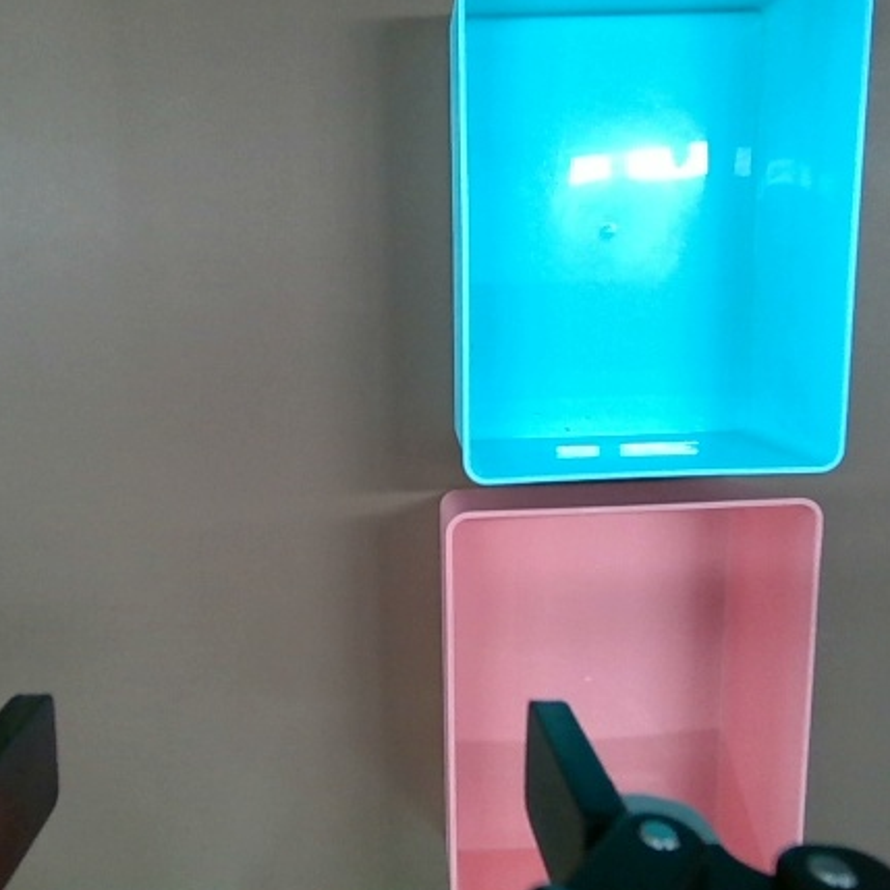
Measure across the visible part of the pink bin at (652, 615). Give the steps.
Real size ≈ 25.3 cm
Opposite edges: (447, 704), (810, 699)
Apparent size = sqrt((810 - 447)^2 + (704 - 699)^2) = 363 px
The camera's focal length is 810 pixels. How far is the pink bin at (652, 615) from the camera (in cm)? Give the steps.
Distance = focal length * real size / apparent size = 810 * 25.3 / 363 = 56.5 cm
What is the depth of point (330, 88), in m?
0.56
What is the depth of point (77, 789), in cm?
62.8
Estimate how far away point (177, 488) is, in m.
0.59
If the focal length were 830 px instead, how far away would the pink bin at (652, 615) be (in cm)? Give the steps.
Distance = focal length * real size / apparent size = 830 * 25.3 / 363 = 57.8 cm
